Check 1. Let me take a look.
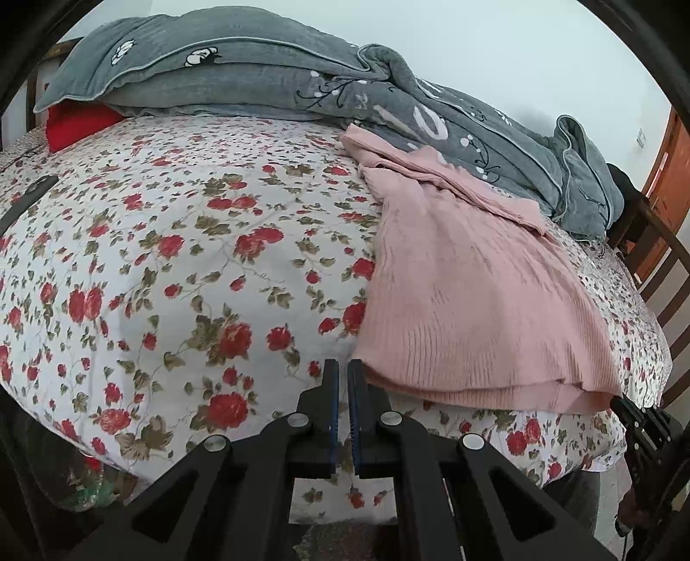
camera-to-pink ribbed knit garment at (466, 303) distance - 7 inches
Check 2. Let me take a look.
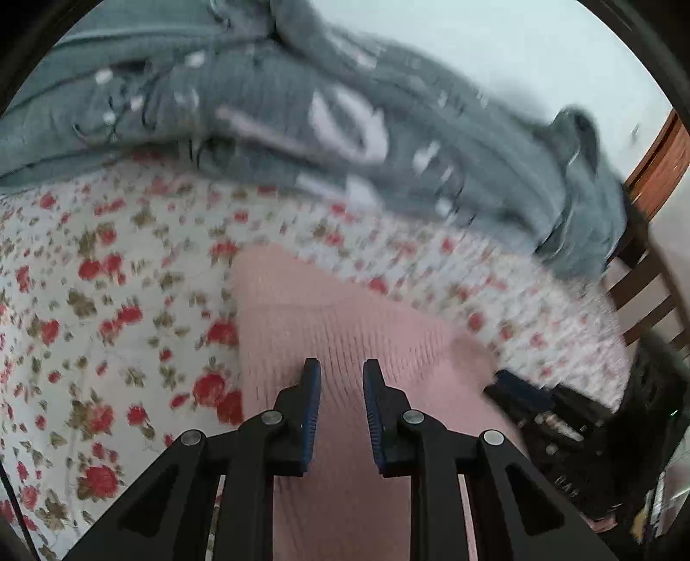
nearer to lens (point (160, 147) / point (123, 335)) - point (123, 335)
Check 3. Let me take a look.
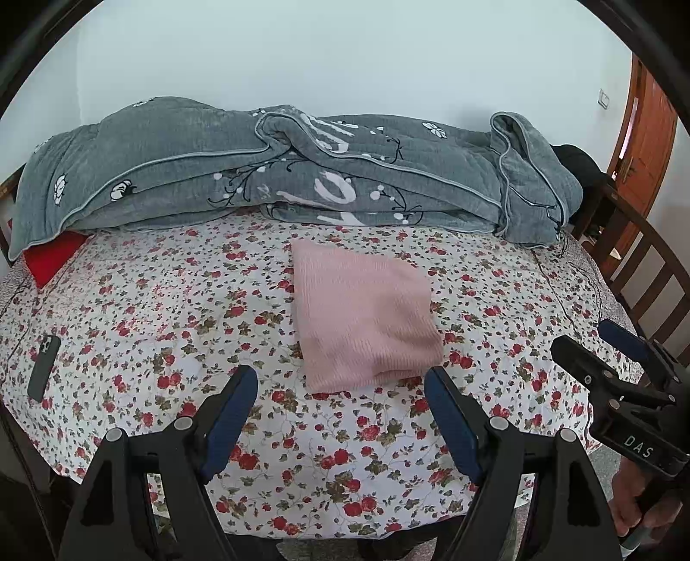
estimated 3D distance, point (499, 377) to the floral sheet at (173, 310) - 21 inches
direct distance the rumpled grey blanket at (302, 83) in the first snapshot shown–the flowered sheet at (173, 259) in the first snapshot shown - 19 inches
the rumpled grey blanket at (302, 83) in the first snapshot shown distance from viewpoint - 15 inches
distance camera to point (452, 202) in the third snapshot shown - 23 inches
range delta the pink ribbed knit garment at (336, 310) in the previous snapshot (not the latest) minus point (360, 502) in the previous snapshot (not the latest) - 2 inches
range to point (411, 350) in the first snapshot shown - 5 inches
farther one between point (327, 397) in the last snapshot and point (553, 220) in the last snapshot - point (553, 220) in the last snapshot
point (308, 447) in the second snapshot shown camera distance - 3 inches
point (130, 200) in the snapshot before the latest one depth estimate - 7 inches
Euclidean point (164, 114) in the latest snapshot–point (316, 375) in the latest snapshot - 27 inches
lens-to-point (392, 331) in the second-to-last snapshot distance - 7 inches
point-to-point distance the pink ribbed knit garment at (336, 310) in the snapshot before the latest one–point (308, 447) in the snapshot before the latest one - 4 inches
